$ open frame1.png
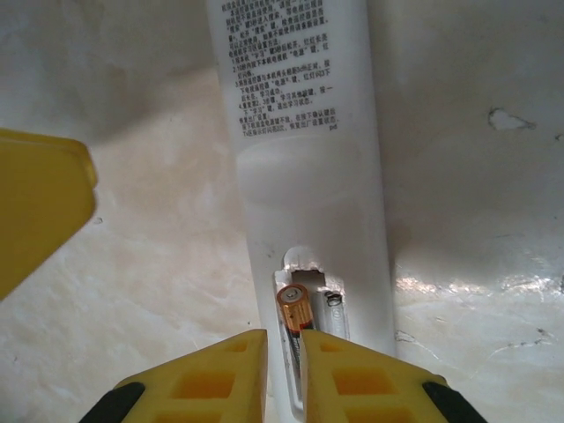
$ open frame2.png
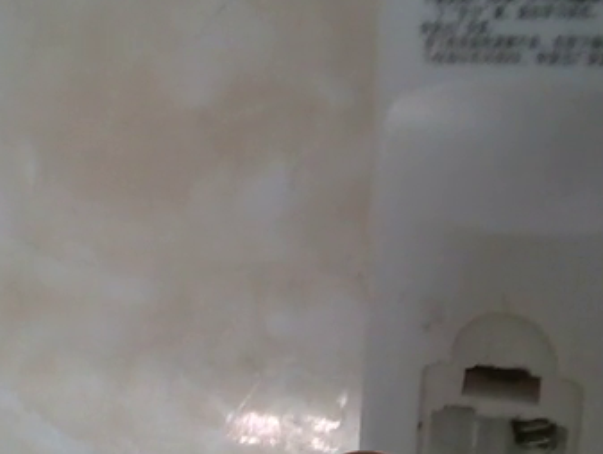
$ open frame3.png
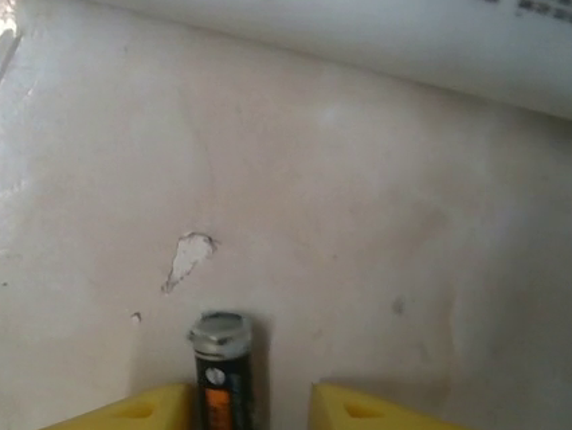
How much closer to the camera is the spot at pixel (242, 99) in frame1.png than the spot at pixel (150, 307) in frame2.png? 0.042 m
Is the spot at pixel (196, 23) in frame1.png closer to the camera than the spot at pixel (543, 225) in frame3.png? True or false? False
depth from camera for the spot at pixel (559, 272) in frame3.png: 0.092 m
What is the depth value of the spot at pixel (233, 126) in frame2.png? 0.139 m
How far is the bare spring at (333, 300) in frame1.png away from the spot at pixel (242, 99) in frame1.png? 0.070 m
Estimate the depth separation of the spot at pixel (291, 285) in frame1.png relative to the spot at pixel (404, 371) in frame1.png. 0.048 m
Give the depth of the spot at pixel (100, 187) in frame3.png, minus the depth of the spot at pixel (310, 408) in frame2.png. -0.055 m
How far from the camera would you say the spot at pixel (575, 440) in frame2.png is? 0.103 m
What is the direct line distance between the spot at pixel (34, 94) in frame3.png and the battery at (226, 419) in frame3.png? 0.061 m
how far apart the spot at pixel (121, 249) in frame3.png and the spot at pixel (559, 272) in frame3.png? 0.074 m
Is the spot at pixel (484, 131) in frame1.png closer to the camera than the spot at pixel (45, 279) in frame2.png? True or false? True
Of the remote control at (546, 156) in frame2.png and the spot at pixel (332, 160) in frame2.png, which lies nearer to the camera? The remote control at (546, 156) in frame2.png
